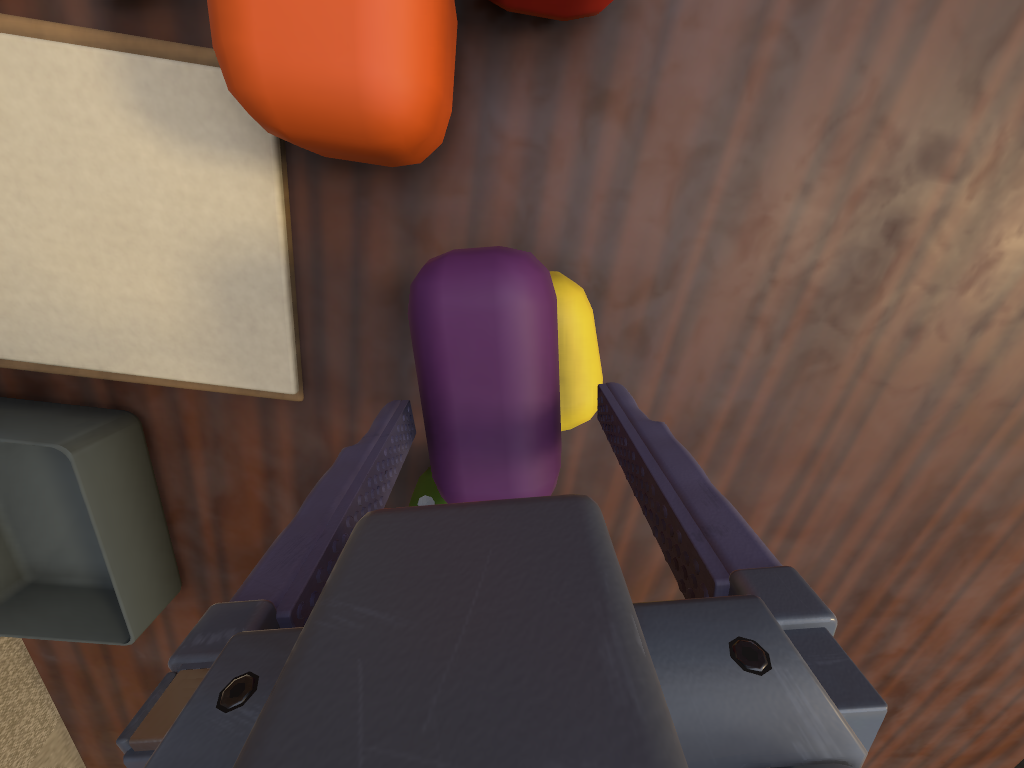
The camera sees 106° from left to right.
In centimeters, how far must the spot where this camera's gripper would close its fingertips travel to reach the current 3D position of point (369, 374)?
13.9

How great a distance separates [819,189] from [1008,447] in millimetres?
268

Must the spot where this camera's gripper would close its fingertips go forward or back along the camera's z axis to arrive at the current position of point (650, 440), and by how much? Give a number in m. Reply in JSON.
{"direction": "back", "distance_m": 0.051}

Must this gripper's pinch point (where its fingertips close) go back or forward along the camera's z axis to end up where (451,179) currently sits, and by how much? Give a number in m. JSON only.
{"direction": "forward", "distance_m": 0.055}

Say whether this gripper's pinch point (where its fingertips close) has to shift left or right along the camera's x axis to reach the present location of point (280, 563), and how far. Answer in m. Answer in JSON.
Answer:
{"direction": "left", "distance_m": 0.047}

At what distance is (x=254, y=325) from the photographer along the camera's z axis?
243 millimetres

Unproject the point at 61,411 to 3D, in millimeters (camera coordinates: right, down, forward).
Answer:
(-305, 19, 260)

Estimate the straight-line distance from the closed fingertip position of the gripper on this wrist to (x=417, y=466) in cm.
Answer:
15.5

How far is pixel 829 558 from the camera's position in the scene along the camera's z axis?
1.105 ft

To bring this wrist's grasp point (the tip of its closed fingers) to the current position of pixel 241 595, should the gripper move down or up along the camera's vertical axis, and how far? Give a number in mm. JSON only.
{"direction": "down", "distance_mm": 32}

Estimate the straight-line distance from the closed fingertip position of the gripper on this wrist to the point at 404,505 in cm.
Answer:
18.6

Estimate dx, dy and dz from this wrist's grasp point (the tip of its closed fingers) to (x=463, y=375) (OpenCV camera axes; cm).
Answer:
(-1.4, -1.4, -3.5)

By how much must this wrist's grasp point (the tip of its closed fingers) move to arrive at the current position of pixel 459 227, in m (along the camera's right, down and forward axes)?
(-0.029, -0.106, 0.064)

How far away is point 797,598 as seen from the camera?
0.215 ft

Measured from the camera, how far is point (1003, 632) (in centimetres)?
37.6

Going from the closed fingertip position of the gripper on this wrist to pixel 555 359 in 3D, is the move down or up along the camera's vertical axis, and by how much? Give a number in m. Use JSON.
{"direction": "up", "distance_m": 0.020}

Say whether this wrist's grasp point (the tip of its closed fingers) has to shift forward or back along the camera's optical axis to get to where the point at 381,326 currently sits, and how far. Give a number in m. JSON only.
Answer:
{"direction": "forward", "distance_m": 0.087}

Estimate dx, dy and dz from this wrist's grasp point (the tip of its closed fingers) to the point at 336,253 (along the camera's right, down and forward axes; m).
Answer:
(-0.105, -0.092, 0.069)

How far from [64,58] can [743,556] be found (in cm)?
35.4

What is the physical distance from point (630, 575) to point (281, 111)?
1.276 feet
